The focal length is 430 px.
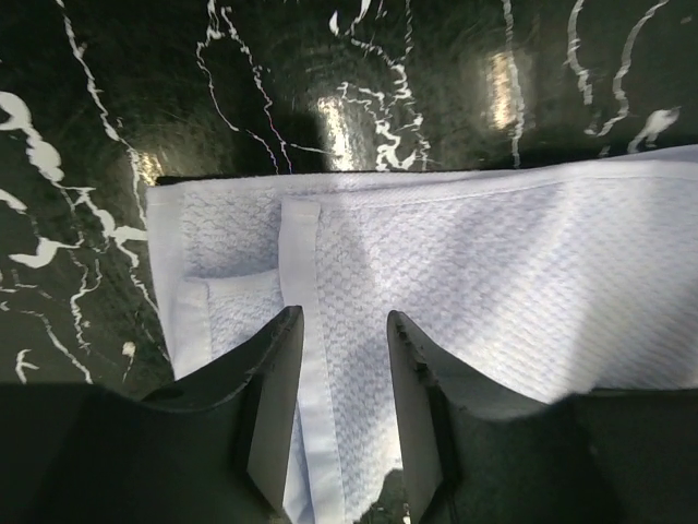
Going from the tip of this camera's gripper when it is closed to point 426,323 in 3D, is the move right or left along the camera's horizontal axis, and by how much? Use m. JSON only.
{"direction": "right", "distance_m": 0.034}

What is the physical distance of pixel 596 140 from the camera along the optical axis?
0.568ft

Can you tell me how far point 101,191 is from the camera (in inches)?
5.69

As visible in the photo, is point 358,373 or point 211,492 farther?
point 358,373

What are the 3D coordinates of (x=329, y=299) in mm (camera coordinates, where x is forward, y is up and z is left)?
(165, -13, 8)

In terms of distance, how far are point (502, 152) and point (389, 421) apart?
0.12m

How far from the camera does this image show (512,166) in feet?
0.56

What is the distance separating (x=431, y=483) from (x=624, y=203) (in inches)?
6.01

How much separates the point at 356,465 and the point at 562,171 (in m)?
0.15

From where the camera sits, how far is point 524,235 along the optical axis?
169 millimetres

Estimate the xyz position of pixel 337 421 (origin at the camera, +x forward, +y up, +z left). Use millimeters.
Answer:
(180, -66, 6)

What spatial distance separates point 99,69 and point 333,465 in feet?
0.56

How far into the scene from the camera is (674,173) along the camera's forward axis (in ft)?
0.56

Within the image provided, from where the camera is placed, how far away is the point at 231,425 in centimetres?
6.4

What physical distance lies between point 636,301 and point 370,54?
157mm

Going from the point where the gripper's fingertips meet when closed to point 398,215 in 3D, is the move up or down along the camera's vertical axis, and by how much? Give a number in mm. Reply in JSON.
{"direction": "up", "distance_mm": 39}

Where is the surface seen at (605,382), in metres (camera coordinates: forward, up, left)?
(0.207, -0.057, -0.125)

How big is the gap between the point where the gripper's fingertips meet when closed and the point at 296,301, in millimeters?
23

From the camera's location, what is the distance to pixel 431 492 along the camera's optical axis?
7.1cm

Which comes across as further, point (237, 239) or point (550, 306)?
point (550, 306)

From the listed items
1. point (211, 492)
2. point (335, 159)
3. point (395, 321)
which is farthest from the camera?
point (335, 159)

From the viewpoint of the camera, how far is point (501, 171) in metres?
0.17

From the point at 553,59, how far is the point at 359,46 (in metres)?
0.07

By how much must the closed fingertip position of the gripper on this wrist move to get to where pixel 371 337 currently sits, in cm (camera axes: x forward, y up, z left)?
(2.5, -1.0, -1.0)

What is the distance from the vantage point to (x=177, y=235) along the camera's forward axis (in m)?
0.15

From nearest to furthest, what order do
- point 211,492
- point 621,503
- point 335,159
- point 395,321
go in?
1. point 621,503
2. point 211,492
3. point 395,321
4. point 335,159
